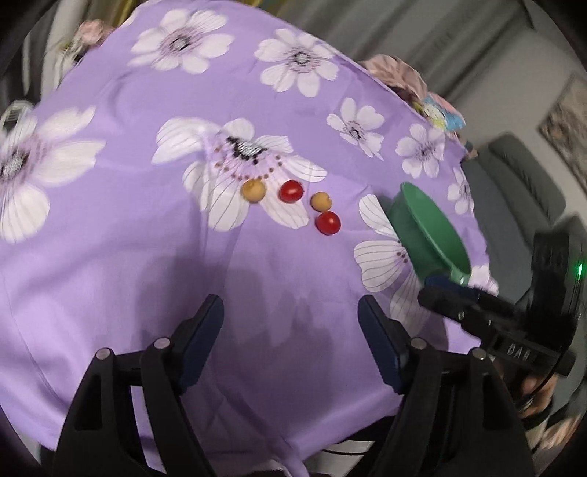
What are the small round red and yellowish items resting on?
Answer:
A purple floral tablecloth
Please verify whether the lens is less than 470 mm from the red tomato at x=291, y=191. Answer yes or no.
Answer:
yes
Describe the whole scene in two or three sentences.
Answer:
A table is covered with a purple cloth printed with large white flowers, and a few small round red and yellowish items that look like cherry tomatoes sit on it. A green container stands near the right edge of the table, and some crumpled fabric lies at the far edge. Black gripper fingers reach in from the bottom, and part of another black device shows at the right.
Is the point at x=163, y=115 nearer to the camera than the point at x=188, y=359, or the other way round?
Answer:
the point at x=188, y=359
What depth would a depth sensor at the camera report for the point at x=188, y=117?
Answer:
about 275 mm
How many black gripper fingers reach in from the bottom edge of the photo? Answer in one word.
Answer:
Two
